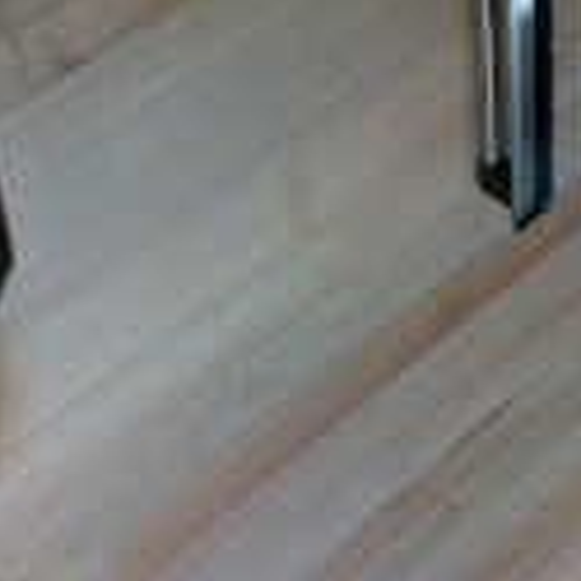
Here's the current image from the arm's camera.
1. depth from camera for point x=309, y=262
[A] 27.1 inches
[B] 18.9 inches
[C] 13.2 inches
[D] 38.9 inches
C
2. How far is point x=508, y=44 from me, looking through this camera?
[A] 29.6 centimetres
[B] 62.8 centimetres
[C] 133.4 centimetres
A
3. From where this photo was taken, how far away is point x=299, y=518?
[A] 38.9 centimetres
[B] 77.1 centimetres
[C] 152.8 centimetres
A
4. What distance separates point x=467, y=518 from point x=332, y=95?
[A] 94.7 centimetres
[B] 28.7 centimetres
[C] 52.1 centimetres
B
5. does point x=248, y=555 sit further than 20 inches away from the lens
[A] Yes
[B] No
B
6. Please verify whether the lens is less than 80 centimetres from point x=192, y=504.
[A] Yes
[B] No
A
